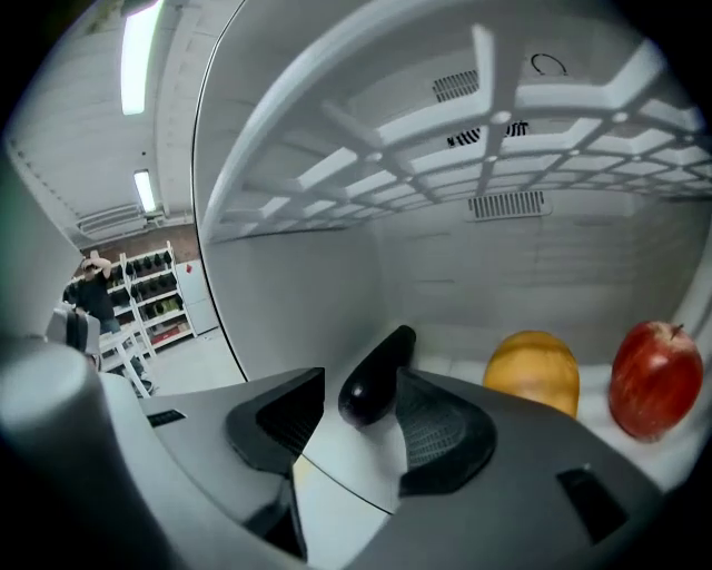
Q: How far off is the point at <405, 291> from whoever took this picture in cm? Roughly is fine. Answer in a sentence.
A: The point at <405, 291> is at a depth of 22cm.
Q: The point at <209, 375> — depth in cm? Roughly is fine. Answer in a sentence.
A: The distance from the camera to the point at <209, 375> is 149cm.
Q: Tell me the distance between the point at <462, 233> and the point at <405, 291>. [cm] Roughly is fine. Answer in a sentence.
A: The Euclidean distance from the point at <462, 233> to the point at <405, 291> measures 10cm.
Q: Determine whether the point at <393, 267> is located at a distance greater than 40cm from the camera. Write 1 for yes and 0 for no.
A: 0
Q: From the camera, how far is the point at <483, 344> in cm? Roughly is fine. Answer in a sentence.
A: The range from the camera to the point at <483, 344> is 16cm.
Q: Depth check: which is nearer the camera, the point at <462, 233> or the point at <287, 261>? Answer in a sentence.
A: Comparing the point at <462, 233> with the point at <287, 261>, the nearer to the camera is the point at <287, 261>.
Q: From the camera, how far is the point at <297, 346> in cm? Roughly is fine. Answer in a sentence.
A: The scene depth at the point at <297, 346> is 14cm.
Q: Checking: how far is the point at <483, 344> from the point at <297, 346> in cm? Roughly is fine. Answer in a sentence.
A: The point at <297, 346> lies at a distance from the point at <483, 344> of about 20cm.
